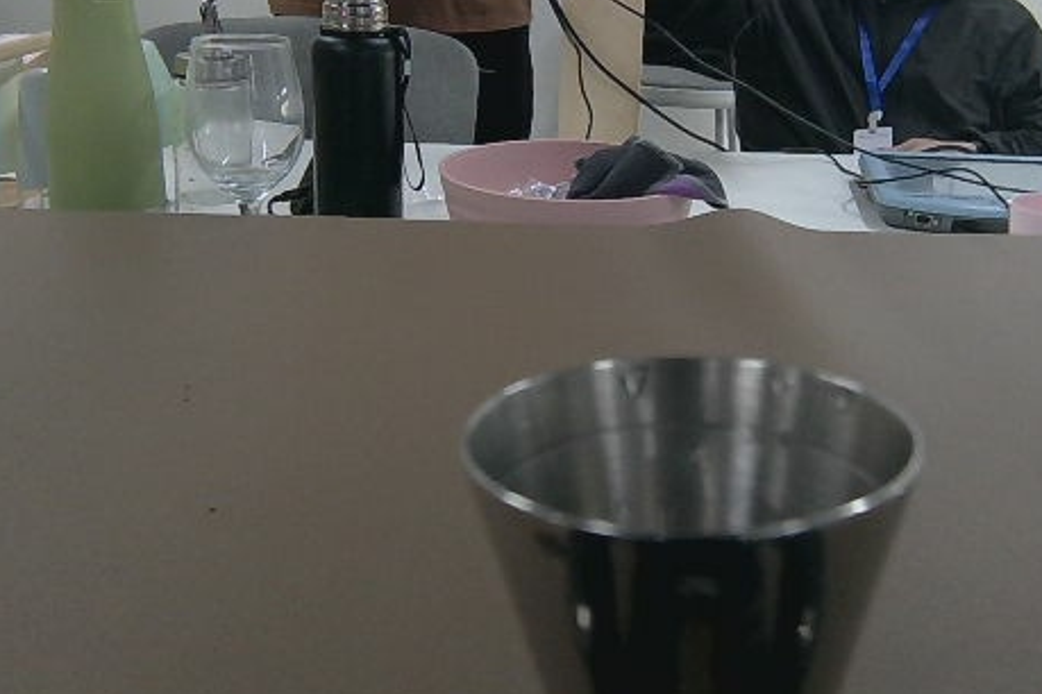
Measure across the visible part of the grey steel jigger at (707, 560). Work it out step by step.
Physical size ≈ 5.9 cm
Opposite edges: (500, 560), (881, 560)
Size in pixels = 881 - 500 = 381 px
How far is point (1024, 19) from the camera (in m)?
1.597
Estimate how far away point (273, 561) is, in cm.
30.1
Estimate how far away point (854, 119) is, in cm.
156.0
